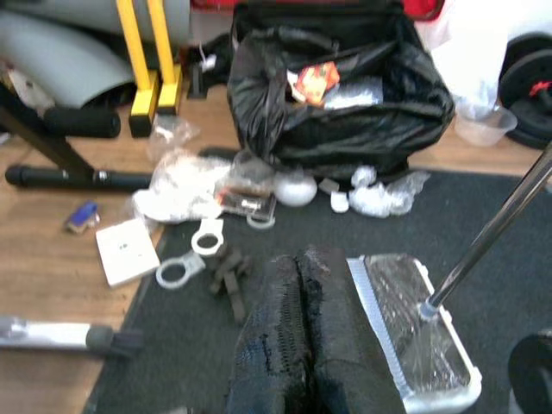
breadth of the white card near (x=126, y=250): 9.6 cm
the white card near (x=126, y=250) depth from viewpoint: 67.4 cm
